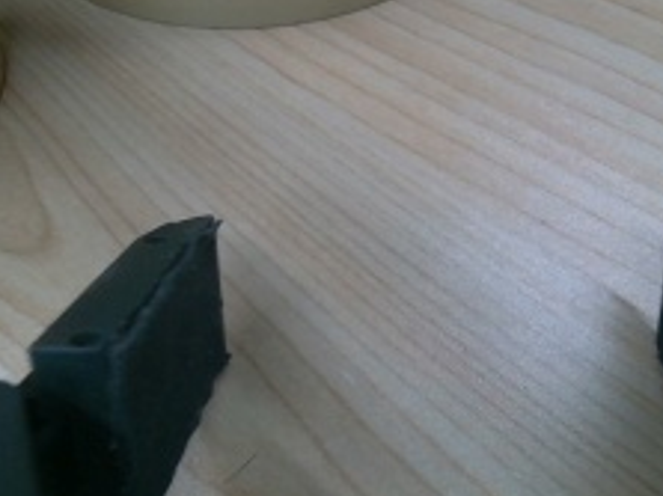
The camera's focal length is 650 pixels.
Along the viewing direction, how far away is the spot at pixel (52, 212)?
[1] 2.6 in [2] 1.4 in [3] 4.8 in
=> 3
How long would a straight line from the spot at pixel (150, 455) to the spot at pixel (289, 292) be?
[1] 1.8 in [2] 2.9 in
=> 1
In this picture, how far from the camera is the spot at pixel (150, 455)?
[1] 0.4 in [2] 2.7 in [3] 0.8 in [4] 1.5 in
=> 2
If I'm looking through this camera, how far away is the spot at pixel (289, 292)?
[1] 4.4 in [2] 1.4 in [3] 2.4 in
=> 1
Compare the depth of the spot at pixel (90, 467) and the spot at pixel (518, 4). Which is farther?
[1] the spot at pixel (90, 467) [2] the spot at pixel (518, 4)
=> 2
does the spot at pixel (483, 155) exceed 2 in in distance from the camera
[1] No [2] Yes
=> 2
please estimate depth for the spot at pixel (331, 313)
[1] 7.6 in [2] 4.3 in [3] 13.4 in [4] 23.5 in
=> 2
